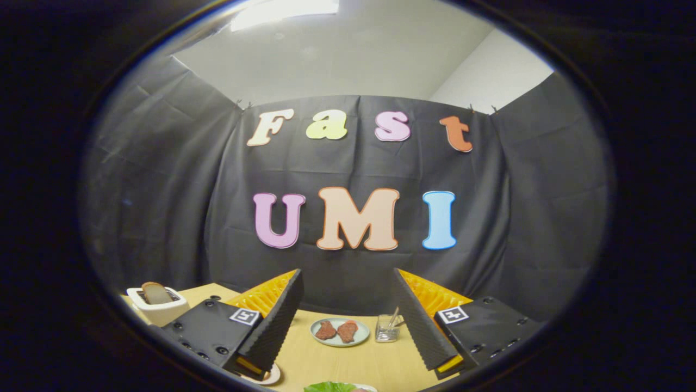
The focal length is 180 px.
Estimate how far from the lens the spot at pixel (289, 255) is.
73.8 centimetres
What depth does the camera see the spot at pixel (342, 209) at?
75.7 centimetres
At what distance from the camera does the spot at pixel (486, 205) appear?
69.2 centimetres
